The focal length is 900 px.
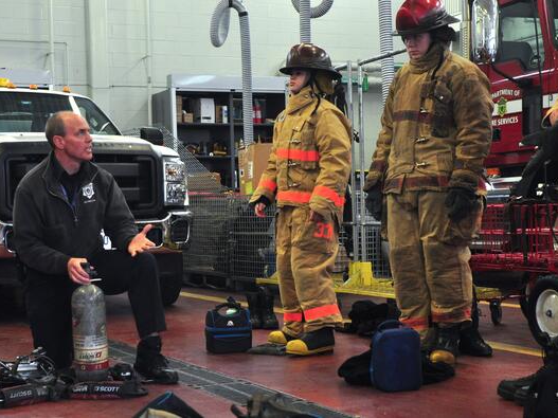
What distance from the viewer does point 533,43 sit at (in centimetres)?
855

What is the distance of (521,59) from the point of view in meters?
8.64

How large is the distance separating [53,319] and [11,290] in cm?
511

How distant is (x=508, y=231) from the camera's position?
6.22m

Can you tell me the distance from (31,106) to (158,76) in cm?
823

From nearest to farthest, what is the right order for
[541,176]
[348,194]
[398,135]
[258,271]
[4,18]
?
[541,176] < [398,135] < [348,194] < [258,271] < [4,18]

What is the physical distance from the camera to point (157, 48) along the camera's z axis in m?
16.3

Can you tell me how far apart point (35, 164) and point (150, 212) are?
41.1 inches

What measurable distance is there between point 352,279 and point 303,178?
186cm

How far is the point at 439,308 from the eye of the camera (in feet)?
16.5

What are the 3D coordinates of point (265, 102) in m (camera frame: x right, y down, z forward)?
(-0.25, -1.94, 16.43)

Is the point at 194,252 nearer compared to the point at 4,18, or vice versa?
the point at 194,252

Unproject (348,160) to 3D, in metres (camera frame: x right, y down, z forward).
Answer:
(0.44, -0.30, 5.64)

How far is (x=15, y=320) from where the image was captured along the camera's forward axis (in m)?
7.48

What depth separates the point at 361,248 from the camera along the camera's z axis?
7426 mm

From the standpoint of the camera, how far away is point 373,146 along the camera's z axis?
52.9 ft

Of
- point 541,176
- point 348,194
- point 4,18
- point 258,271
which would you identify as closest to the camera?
point 541,176

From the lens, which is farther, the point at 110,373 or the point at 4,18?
the point at 4,18

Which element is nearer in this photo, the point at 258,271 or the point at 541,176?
the point at 541,176

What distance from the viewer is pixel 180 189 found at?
7671 millimetres

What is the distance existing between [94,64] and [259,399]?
13287 mm

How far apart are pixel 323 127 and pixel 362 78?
247 centimetres

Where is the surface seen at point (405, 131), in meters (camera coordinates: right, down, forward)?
(0.72, -0.44, 5.16)
